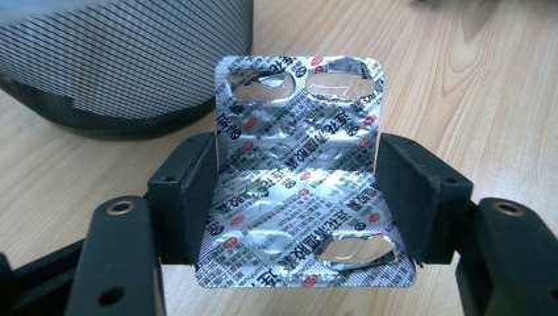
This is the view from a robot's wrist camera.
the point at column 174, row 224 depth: 6.8 cm
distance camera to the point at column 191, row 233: 7.0 cm
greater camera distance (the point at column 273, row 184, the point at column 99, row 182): The point at column 99, row 182
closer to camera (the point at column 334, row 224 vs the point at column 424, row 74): The point at column 334, row 224
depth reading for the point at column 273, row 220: 7.9 cm
